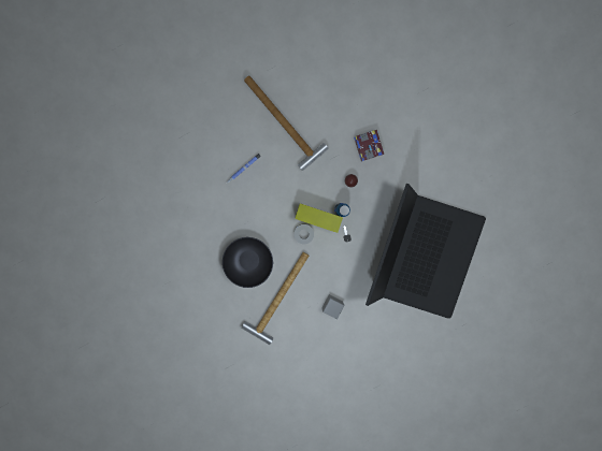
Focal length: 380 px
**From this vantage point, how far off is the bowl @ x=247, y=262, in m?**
Roughly 1.27 meters from the viewpoint.

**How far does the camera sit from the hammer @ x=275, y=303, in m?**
Estimated at 1.26 meters.

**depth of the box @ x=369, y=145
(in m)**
Looks like 1.23 meters.

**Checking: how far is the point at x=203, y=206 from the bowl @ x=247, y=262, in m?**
It's about 0.24 meters.

